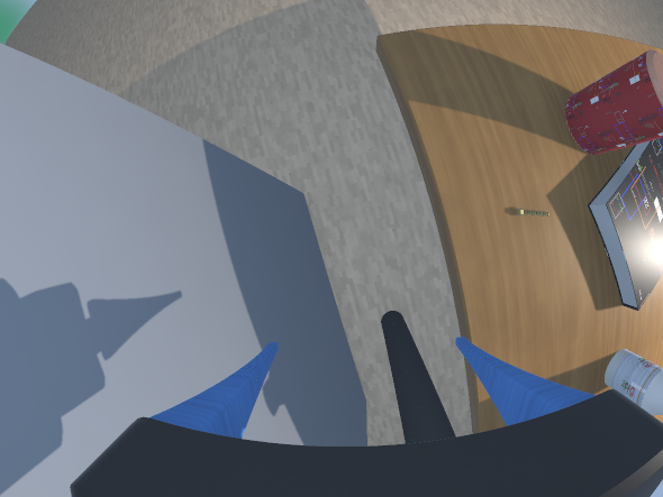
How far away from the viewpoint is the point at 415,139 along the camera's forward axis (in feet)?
0.730

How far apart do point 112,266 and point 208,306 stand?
4.82 inches

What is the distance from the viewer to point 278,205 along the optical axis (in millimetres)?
648

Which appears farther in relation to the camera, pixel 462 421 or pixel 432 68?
pixel 462 421

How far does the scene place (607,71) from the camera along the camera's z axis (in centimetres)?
17.3

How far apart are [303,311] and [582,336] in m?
0.523

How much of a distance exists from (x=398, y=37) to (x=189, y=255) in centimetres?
28.7

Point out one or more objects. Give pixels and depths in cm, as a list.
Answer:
- can (611, 114): 12.8 cm
- book (638, 217): 16.3 cm
- bolt (523, 212): 19.9 cm

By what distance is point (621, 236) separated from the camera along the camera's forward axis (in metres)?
0.168

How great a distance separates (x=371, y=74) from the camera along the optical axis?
3.274 feet

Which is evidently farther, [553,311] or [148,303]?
[553,311]

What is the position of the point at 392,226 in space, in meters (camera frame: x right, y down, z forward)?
(0.229, -0.084, 1.044)

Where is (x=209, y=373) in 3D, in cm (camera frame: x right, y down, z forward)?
(-11.4, 11.6, 23.0)

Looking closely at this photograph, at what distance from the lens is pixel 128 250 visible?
17.6 cm

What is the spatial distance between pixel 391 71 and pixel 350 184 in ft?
2.754

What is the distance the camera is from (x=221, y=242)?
0.335 metres

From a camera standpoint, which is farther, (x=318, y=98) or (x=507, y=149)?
(x=318, y=98)

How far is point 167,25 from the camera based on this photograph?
1058 mm
